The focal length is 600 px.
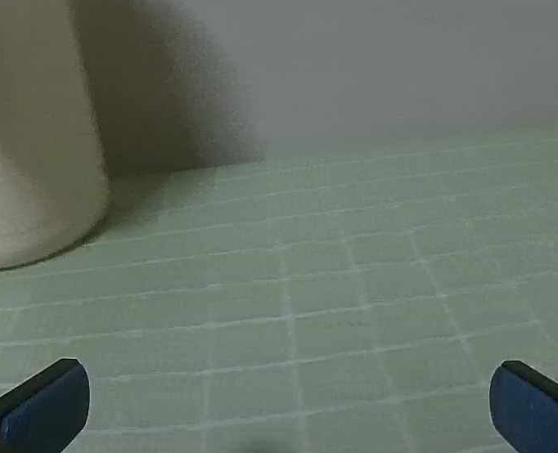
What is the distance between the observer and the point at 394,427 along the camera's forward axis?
0.716 feet

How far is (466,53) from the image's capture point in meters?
0.461

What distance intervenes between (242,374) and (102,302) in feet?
0.340

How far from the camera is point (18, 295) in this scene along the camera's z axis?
0.333 metres

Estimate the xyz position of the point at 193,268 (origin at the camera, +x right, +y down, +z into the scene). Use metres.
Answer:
(-0.048, 0.024, 0.341)

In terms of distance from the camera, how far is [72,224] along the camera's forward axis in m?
0.371

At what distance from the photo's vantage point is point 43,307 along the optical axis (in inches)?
12.60

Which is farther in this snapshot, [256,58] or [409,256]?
[256,58]

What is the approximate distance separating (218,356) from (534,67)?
14.27 inches

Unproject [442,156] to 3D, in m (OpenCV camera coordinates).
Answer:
(0.121, -0.052, 0.442)

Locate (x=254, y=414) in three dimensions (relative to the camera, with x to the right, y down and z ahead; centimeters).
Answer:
(-1.0, 7.4, 23.3)

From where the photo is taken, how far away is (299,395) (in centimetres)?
24.0

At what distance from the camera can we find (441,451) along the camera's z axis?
0.204m

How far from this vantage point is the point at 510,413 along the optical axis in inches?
4.74

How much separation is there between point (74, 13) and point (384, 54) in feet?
0.809

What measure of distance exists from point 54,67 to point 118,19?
0.126 meters

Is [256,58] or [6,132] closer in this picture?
[6,132]

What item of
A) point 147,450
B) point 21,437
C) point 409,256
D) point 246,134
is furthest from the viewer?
point 246,134

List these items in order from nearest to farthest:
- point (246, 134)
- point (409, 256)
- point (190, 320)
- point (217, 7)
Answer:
point (190, 320) < point (409, 256) < point (217, 7) < point (246, 134)

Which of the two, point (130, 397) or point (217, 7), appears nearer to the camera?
point (130, 397)

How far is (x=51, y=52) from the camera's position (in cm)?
33.6

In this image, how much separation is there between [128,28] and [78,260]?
7.69 inches

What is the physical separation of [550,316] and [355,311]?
0.093 metres
